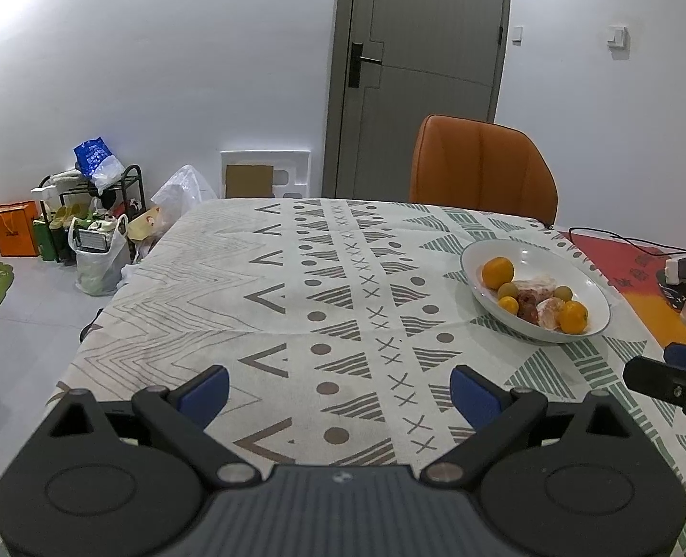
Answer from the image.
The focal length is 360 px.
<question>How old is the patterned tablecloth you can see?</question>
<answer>I can't tell its age</answer>
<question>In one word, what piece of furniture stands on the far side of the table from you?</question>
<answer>Chair</answer>
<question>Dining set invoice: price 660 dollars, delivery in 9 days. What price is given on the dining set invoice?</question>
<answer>660 dollars</answer>
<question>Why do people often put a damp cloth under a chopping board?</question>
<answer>It keeps the board from sliding while they cut.</answer>
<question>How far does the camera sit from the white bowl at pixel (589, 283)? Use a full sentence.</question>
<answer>From where the picture was taken, the white bowl at pixel (589, 283) is about 16.1 in away.</answer>
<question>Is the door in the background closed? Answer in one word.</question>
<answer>Yes</answer>
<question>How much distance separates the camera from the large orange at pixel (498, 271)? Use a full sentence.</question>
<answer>The depth at the large orange at pixel (498, 271) is 16.2 in.</answer>
